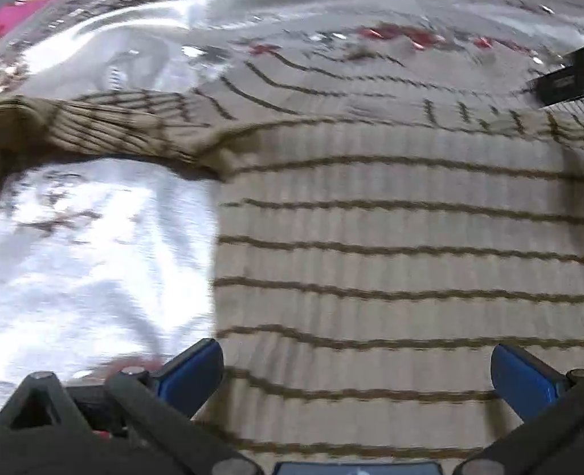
d(the spot at (332,153), the spot at (149,426)) (cm) = 19
the spot at (382,171) depth from viewpoint (cm) = 23
the spot at (149,426) z distance from camera (cm) = 7
closer one (the spot at (11,85), the spot at (332,153)) = spot at (332,153)
range to the spot at (197,183) (cm) = 26
the spot at (536,328) camera range (cm) = 17
the spot at (107,74) depth (from camera) (cm) = 36
